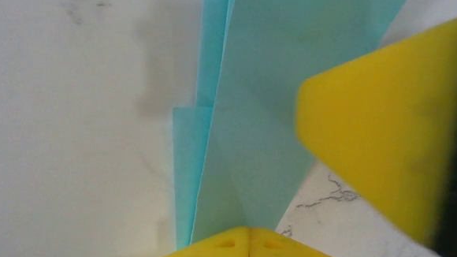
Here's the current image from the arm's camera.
From the fingertips, how far forward (along the gripper axis) is the creased teal paper @ (306, 16)? Measure in millimetres. Answer in a sentence.
Moving straight along its axis, the tool tip reaches the level of the creased teal paper @ (306, 16) after 32 millimetres.
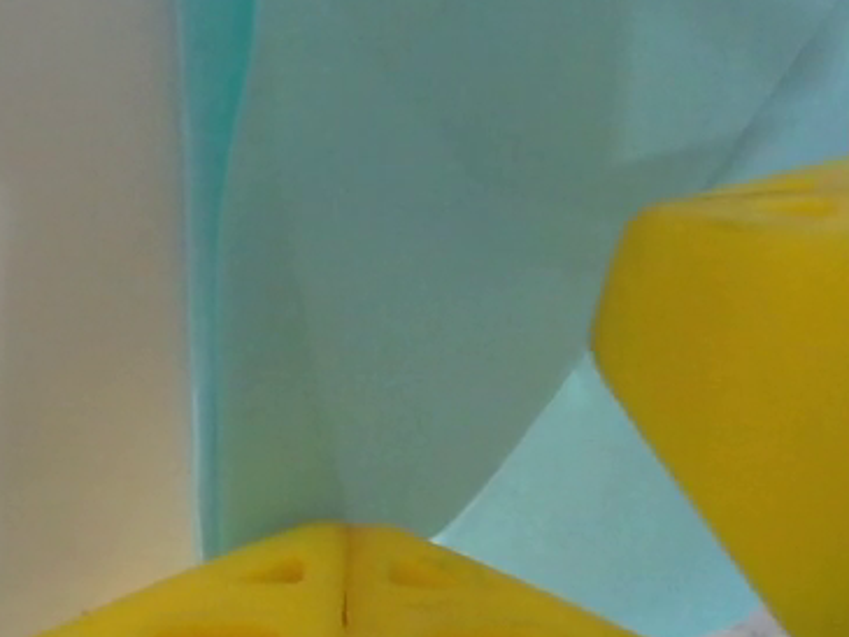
From the fingertips, how far forward (along the gripper axis) is the blue paper @ (419, 184)? Measure in millimetres. Answer in a sentence.
Moving straight along its axis, the tool tip reaches the level of the blue paper @ (419, 184) after 13 millimetres.
